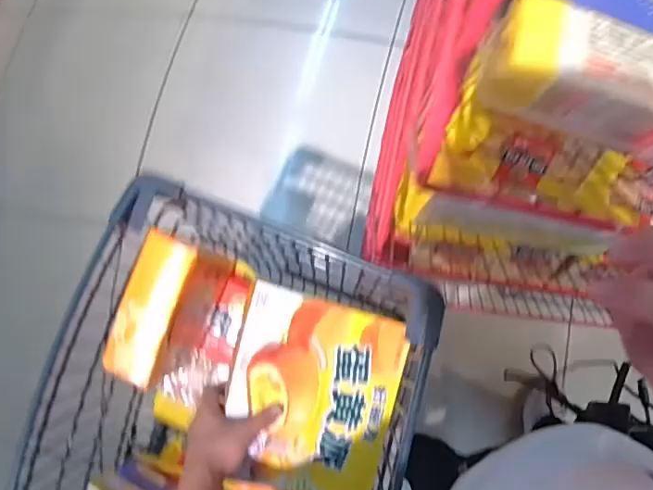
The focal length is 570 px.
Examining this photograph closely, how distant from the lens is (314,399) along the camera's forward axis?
668mm

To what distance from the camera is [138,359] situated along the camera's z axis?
2.260ft

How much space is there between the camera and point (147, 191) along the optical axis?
0.625 metres

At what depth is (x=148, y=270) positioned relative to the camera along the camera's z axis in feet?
2.279

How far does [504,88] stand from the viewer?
0.365 metres

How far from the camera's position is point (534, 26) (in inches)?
13.23

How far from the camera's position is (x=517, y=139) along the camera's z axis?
2.410 feet

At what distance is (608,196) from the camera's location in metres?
0.827

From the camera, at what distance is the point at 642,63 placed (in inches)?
13.03
